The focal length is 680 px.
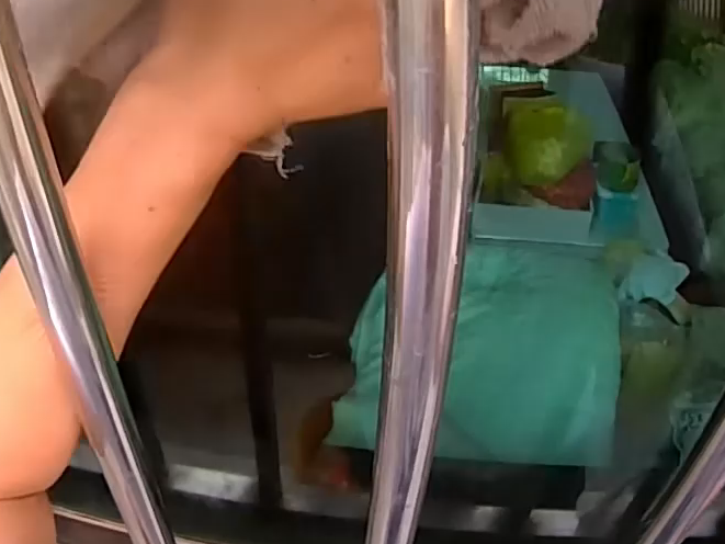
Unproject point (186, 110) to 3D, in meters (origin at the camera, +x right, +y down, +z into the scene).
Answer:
(-0.059, -0.055, 0.221)

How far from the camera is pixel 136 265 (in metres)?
0.24

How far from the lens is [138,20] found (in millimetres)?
240

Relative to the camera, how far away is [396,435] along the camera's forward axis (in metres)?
0.23

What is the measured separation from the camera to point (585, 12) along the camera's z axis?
20.3 cm

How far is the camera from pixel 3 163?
6.98 inches

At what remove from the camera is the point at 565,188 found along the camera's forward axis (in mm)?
1966

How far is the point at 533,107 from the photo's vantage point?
204.2cm

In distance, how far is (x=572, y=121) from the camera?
2.02 m

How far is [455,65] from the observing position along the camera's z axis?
149mm
